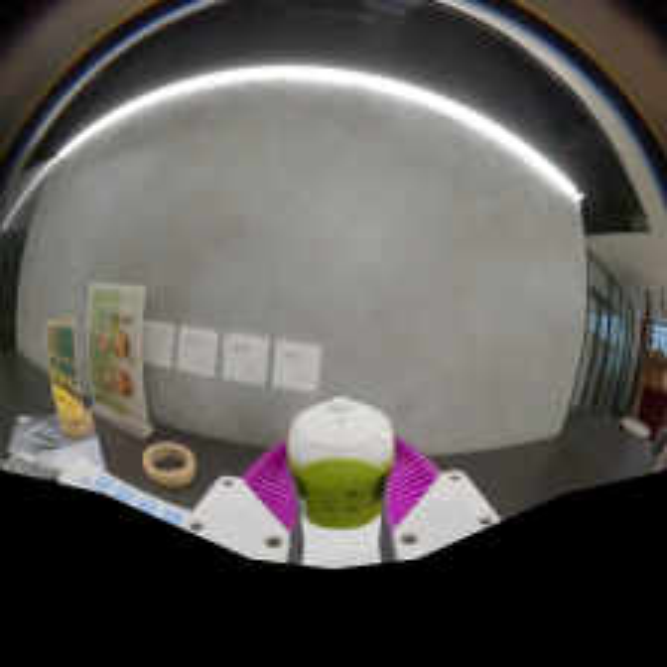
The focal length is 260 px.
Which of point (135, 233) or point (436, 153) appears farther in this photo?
point (436, 153)

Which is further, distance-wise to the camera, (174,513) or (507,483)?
(507,483)

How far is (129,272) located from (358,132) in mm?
602

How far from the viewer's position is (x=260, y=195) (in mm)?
452

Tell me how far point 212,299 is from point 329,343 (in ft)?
0.794

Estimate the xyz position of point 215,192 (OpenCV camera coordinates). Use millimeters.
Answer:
(-243, -290, 440)

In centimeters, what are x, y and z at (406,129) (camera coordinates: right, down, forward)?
(17.5, -49.1, 46.4)

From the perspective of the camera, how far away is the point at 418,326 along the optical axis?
512 millimetres

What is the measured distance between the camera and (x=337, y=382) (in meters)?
0.505

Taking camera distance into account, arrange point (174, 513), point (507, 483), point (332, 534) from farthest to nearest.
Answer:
point (507, 483) → point (332, 534) → point (174, 513)

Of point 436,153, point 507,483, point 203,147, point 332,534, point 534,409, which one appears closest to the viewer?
point 332,534

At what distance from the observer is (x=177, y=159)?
0.415m

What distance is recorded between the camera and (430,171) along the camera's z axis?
19.00 inches

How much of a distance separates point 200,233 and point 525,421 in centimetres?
96.5

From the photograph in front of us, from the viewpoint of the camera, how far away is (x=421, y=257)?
500 millimetres

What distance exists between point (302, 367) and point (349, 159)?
17.49 inches

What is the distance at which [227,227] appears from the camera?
1.482 ft

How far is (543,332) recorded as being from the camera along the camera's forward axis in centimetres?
55.8

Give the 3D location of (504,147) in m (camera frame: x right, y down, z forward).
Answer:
(0.519, -0.564, 0.490)

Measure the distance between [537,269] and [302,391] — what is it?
692mm

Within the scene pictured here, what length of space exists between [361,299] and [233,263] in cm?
25.6

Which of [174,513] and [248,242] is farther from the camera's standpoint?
[248,242]

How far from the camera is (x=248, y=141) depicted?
17.03 inches
